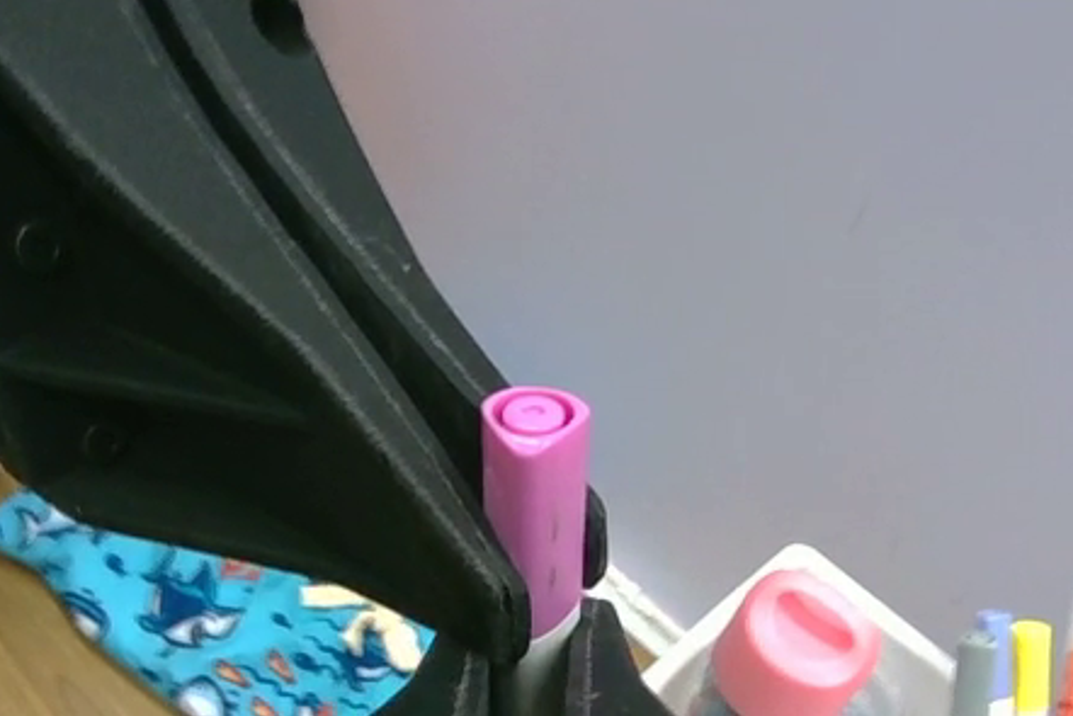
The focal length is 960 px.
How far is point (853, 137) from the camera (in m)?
0.472
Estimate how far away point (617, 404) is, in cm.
65.5
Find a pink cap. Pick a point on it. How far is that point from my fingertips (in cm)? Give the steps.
Where the fingertips would meet: at (537, 624), depth ≈ 14.9 cm
Pink cap: at (795, 651), depth ≈ 26.9 cm
Forward = object depth − fingertip depth = 26.9 − 14.9 = 12.0 cm
Right of the fingertips ≈ 6.8 cm
Down from the fingertips ≈ 2.4 cm
Straight-line distance = √(forward² + right² + down²) = √(12.0² + 6.8² + 2.4²) = 14.0 cm
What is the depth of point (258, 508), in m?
0.137
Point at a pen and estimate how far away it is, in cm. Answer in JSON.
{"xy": [535, 425], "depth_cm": 10.7}
